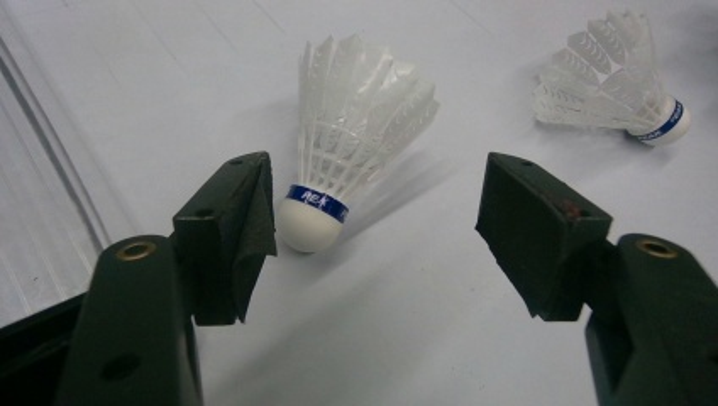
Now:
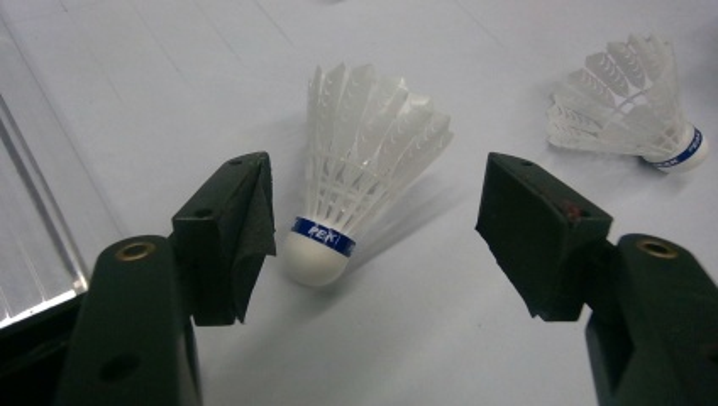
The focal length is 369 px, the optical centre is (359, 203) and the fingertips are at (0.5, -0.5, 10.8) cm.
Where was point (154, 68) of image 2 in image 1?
[152, 57]
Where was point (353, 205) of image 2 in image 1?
[344, 171]
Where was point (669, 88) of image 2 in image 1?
[648, 62]
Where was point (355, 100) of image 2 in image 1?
[343, 69]
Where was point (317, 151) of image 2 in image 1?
[308, 120]
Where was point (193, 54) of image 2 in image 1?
[190, 44]
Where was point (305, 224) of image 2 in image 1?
[299, 190]
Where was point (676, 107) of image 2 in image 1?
[655, 78]
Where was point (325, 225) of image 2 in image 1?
[318, 190]
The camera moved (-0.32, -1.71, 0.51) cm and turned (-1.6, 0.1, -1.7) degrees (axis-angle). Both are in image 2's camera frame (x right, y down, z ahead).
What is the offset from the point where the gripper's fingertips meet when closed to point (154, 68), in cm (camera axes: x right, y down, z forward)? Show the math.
Match in image 1: (152, 57)
Lens distortion: small
Without the rotation = (152, 57) rotated by (1.6, -0.1, 1.7) degrees = (153, 39)
Parallax in y = 39 - 68 = -29 px
Pixels from centre = 39 - 203 = -164 px
Depth = (focal length * move down - pixels from centre * move ahead) / parallax = (369 * (-1.71) - (-164) * 0.51) / (-29) = (-630.99 - (-83.64)) / (-29) = -547.35 / (-29) = 18.9 cm
Right of the camera = (x - centre x) * depth / focal length = (154 - 359) * 18.9 / 369 = -10.5 cm
Down from the camera = (y - centre y) * depth / focal length = (68 - 203) * 18.9 / 369 = -6.9 cm
From the fingertips = (right, down, depth) - fingertips = (-10.5, -6.9, 18.9) - (0.5, -0.5, 10.8) = (-11.0, -6.4, 8.1) cm
Between the fingers? no
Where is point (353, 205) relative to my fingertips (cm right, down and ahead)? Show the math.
Match in image 1: (344, 171)
Lens distortion: small
Without the rotation = (344, 171) rotated by (1.6, -0.1, 1.7) degrees = (344, 160)
Parallax in y = 160 - 205 = -45 px
Pixels from centre = 160 - 203 = -43 px
Depth = (focal length * move down - pixels from centre * move ahead) / parallax = (369 * (-1.71) - (-43) * 0.51) / (-45) = (-630.99 - (-21.93)) / (-45) = -609.06 / (-45) = 13.5 cm
Right of the camera = (x - centre x) * depth / focal length = (353 - 359) * 13.5 / 369 = -0.2 cm
Down from the camera = (y - centre y) * depth / focal length = (205 - 203) * 13.5 / 369 = 0.1 cm
From the fingertips = (right, down, depth) - fingertips = (-0.2, 0.1, 13.5) - (0.5, -0.5, 10.8) = (-0.7, 0.6, 2.7) cm
Between the fingers? no
